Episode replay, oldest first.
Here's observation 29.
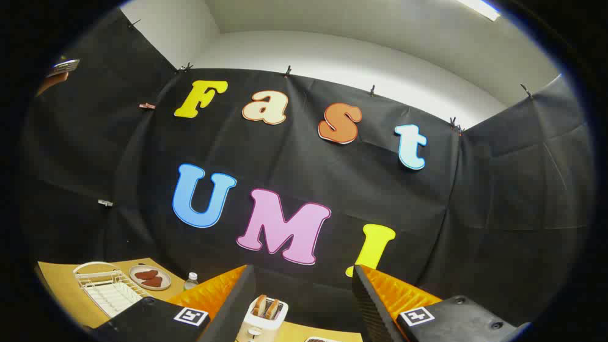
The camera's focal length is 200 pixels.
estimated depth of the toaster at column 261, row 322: 15.5 in.
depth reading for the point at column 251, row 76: 40.4 in.
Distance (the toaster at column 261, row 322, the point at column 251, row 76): 51.3 in.
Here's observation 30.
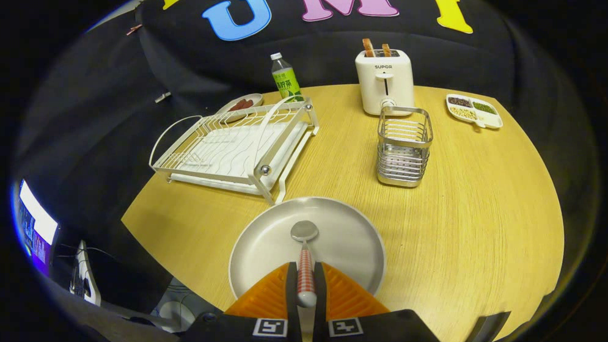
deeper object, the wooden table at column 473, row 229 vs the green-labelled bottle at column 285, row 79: The green-labelled bottle.
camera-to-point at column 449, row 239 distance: 7.6 in.
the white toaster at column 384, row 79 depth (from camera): 13.7 in.
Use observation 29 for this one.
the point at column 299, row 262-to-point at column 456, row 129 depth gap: 6.8 in.
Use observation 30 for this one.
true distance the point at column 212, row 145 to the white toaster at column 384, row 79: 19.3 in.
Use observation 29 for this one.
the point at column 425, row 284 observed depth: 26.8 in.
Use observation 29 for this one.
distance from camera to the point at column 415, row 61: 44.1 in.
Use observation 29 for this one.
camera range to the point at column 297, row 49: 45.5 in.
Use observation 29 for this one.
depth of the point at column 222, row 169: 33.9 in.
